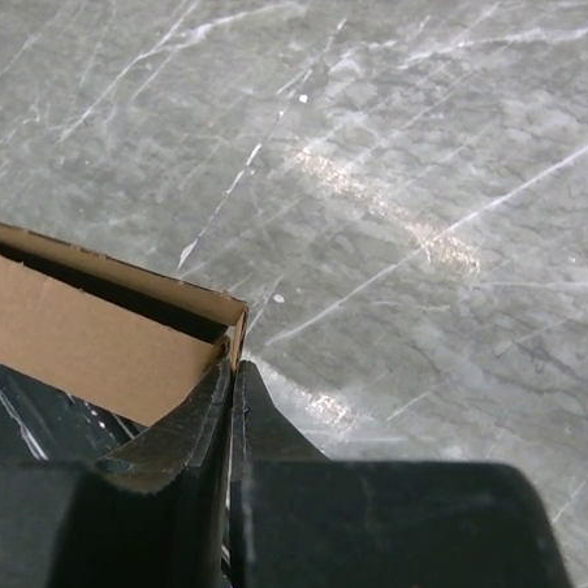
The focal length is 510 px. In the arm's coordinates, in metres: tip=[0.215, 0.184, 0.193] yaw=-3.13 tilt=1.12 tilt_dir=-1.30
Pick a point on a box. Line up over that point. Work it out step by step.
Box: pixel (125, 337)
Where the gripper would land: (393, 388)
Gap right in the picture ≈ -0.020 m
Gap up in the picture ≈ 0.009 m
Picture right, in the arm's axes = (cos(yaw), sin(yaw)) = (cos(-3.13), sin(-3.13)) = (-1.000, -0.012)
Picture up, in the arm's axes = (-sin(yaw), cos(yaw)) = (0.012, -1.000)
Move = gap right × picture right + gap up × picture up = -0.020 × (-1.000, -0.012) + 0.009 × (0.012, -1.000) = (0.020, -0.009) m
New position = tip + move = (0.215, 0.184) + (0.020, -0.009) = (0.235, 0.175) m
Length of the move = √(0.020² + (-0.009)²) = 0.022 m
Lined up before moving (within 0.02 m)? 0.022 ≥ 0.02, so no
